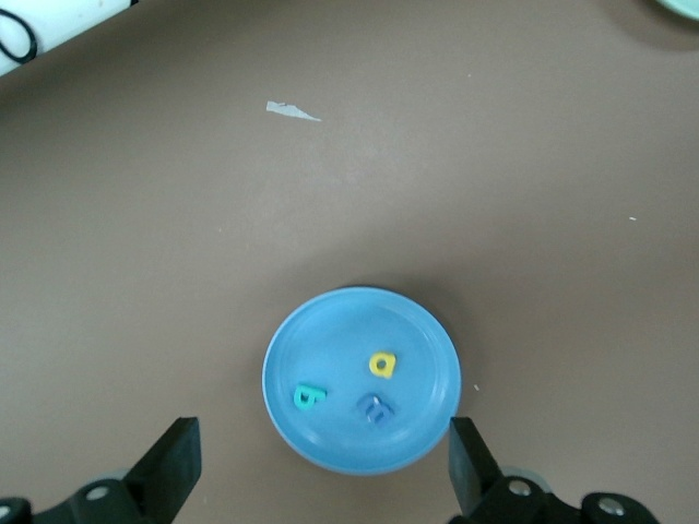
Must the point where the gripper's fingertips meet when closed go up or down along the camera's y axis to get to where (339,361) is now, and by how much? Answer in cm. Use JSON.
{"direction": "down", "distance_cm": 3.6}

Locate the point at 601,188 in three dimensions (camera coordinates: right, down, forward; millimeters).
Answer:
(245, -77, 414)

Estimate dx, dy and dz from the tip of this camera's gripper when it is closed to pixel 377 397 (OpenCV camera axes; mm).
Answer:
(36, 74, 276)

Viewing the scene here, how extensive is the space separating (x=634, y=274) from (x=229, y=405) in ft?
1.45

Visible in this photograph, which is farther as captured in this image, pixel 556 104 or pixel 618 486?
pixel 618 486

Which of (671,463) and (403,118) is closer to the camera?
(403,118)

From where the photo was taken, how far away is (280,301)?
43.7 centimetres

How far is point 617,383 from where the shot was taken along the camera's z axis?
44.2 centimetres

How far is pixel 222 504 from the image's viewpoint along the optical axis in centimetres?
47.1

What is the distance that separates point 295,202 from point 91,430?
338 millimetres

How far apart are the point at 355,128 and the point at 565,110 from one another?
20.3 centimetres

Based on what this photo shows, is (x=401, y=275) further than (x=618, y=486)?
No

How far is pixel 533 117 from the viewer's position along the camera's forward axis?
40.6 centimetres

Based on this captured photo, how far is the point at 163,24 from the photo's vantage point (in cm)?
40.0

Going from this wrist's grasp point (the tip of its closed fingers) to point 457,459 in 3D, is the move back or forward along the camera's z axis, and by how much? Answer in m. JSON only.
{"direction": "back", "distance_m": 0.025}

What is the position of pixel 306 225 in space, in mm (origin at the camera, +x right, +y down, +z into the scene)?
(-47, -41, 425)

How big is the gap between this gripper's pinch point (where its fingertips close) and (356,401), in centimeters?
29.1

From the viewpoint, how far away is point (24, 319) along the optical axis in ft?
1.46

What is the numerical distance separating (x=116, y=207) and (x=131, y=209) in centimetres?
1.6

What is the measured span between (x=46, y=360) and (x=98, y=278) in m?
0.11

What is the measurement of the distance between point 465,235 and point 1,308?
0.49 meters

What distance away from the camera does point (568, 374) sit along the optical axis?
1.448 feet

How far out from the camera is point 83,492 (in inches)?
4.09

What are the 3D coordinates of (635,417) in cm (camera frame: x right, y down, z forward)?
(30.0, 16.1, 44.6)

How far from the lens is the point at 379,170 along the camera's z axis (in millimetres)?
416
